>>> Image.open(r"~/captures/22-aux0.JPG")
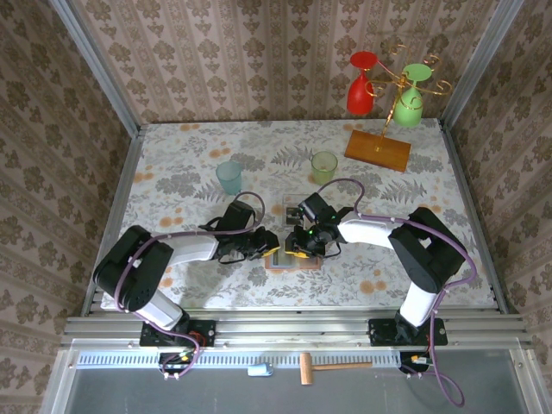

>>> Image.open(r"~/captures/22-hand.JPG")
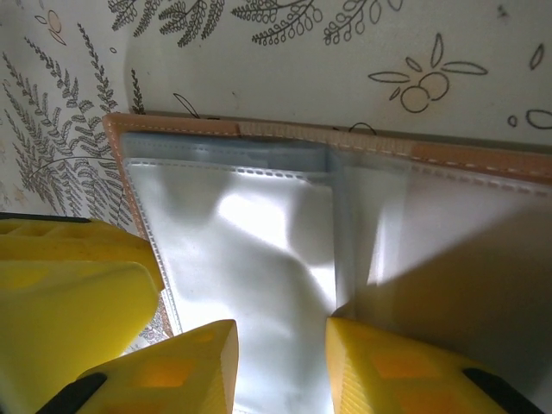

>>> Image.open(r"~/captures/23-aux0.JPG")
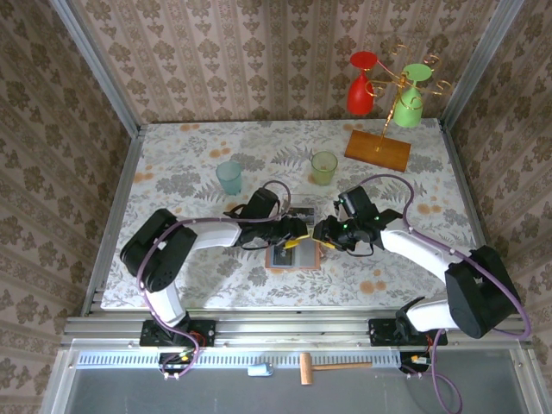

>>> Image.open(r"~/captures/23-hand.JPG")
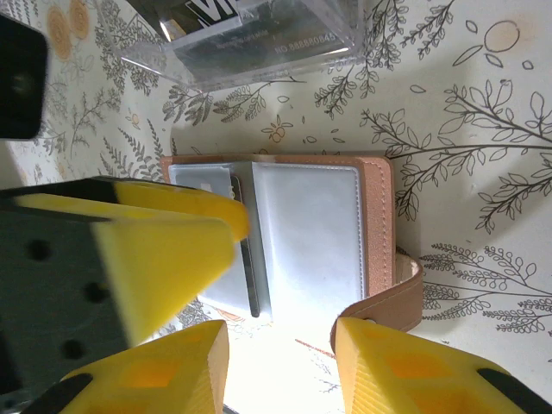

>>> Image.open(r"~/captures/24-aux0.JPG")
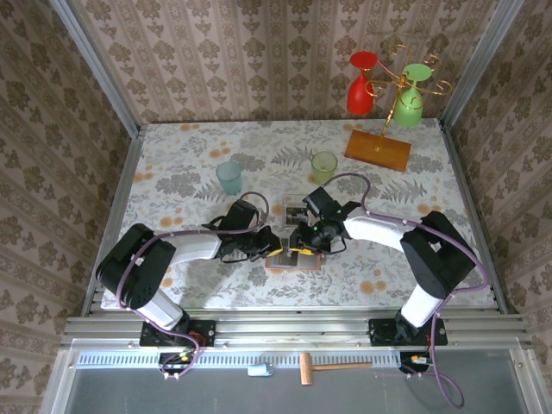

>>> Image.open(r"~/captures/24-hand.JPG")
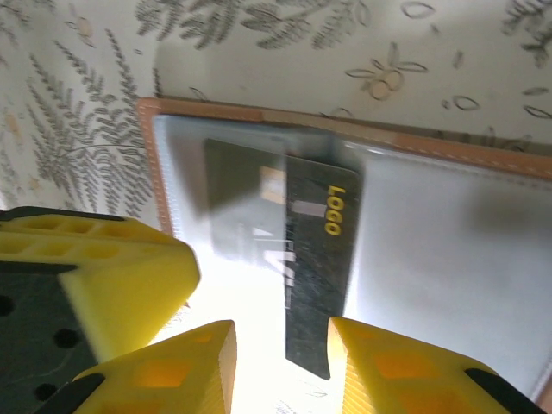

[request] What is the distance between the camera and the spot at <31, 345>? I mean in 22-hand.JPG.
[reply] Maybe 7.1 cm.
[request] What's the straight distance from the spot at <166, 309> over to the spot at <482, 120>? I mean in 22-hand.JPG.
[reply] Around 14.3 cm, point to point.
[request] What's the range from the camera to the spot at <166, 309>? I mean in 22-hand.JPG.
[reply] Approximately 15.3 cm.
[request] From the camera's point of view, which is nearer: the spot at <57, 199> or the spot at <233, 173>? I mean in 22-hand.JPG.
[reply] The spot at <233, 173> is closer to the camera.
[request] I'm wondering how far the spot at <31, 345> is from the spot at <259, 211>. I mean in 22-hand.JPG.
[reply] Looks like 5.8 cm.
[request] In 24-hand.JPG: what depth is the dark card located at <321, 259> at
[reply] The dark card located at <321, 259> sits about 10.6 cm away.
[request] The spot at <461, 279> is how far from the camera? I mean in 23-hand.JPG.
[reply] 13.1 cm or so.
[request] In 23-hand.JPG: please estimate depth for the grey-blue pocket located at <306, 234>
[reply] Roughly 15.6 cm from the viewpoint.
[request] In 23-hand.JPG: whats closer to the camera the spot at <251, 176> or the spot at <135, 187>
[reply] That's the spot at <135, 187>.
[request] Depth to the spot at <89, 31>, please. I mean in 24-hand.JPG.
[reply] Around 13.9 cm.
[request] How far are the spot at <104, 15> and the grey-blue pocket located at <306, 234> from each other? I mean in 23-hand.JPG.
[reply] They're about 20.7 cm apart.
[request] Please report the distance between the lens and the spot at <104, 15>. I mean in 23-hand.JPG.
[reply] It's 22.7 cm away.
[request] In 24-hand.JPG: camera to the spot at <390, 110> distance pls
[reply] That's 8.7 cm.
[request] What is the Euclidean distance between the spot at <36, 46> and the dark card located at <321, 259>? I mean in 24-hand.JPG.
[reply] approx 17.6 cm
